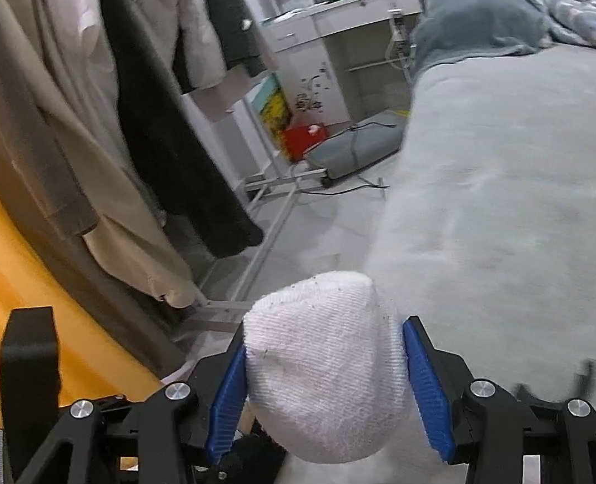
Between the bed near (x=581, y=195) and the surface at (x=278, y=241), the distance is 999 mm.
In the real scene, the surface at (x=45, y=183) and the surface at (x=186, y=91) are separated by 721 mm, point to point.
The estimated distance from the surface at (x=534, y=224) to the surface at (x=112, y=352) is 800 mm.
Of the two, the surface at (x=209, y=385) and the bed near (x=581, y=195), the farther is the bed near (x=581, y=195).
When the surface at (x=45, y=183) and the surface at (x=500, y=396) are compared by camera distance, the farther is the surface at (x=45, y=183).
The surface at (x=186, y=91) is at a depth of 977 mm.
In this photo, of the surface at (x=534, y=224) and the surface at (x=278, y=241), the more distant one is the surface at (x=278, y=241).
